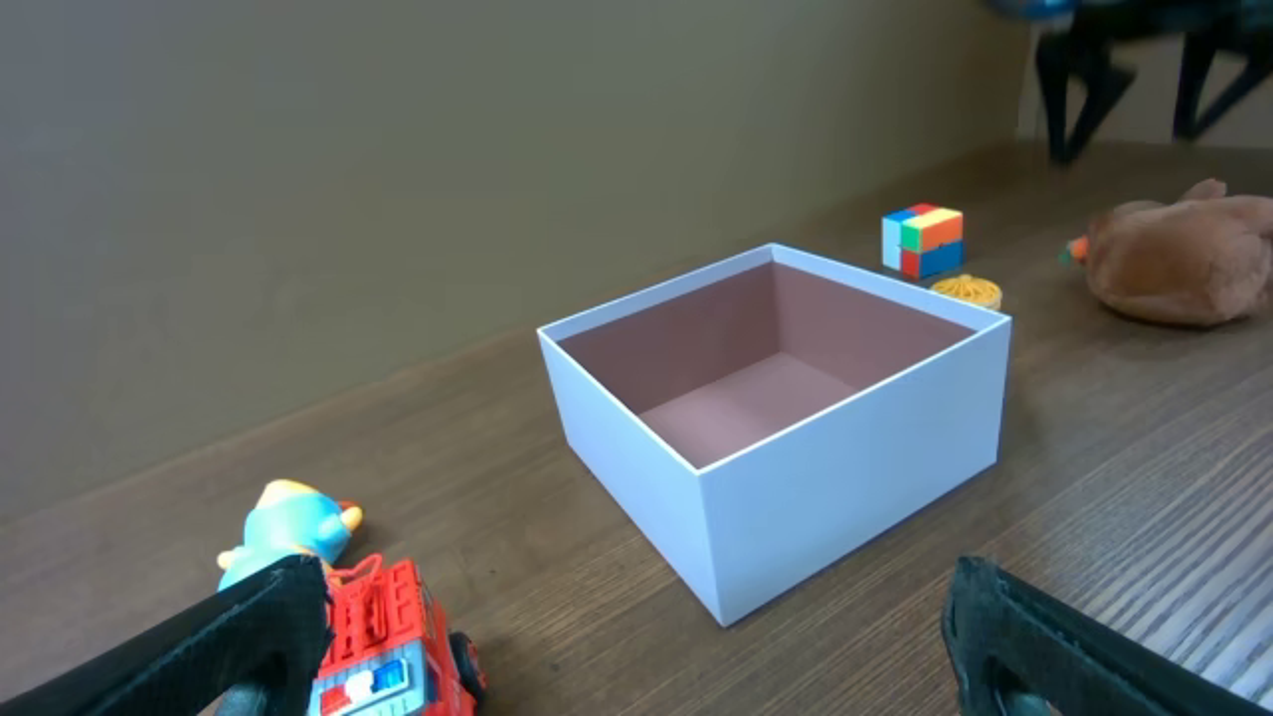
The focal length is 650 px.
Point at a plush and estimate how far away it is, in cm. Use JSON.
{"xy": [1178, 261], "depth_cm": 41.8}
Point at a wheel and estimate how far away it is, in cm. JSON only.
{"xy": [462, 645], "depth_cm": 27.8}
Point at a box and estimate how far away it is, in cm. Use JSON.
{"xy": [780, 386], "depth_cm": 46.5}
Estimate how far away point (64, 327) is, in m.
0.475
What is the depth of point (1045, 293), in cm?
52.3
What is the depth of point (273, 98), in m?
0.489
